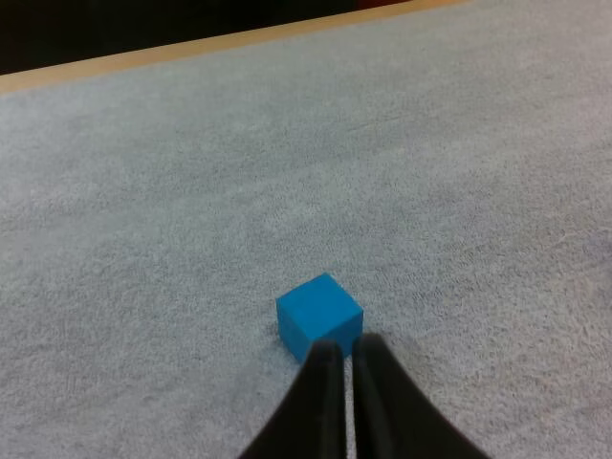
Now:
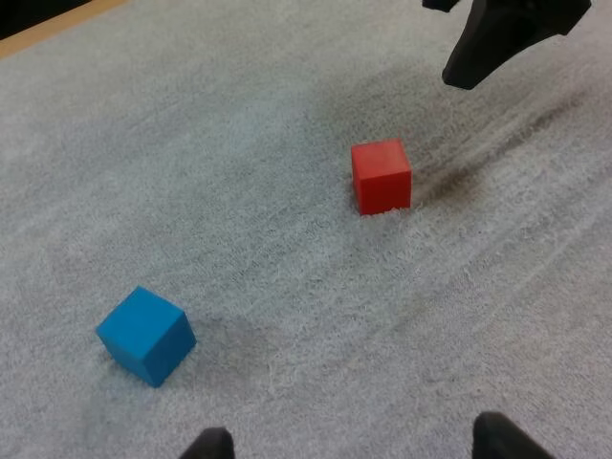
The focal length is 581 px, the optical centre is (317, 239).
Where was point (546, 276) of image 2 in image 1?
out of view
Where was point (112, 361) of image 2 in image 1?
[276, 337]
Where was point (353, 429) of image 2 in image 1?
out of view
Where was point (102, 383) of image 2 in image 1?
[263, 354]
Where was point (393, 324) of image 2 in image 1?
[580, 406]
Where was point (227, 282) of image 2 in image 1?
[405, 299]
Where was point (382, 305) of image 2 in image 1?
[572, 380]
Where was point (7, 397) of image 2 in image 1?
[176, 335]
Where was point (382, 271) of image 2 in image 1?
[580, 343]
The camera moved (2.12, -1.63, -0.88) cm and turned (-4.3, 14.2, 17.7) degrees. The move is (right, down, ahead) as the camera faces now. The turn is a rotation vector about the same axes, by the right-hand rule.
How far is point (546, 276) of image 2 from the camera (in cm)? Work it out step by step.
In image 1: out of view, so can't triangulate
Depth: about 26.6 cm
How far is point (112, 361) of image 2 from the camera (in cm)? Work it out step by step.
In image 1: (276, 337)
Lens distortion: small
Corrected for the turn = (276, 337) rotated by (4.3, -14.2, -17.7) degrees = (156, 327)
Shift in x = 156 - 112 = 44 px
Pixels from centre = 156 - 317 = -161 px
Depth = (focal length * move right - pixels from centre * move ahead) / shift = (581 * 2.12 - (-161) * (-0.88)) / 44 = (1231.72 - 141.68) / 44 = 1090.04 / 44 = 24.8 cm
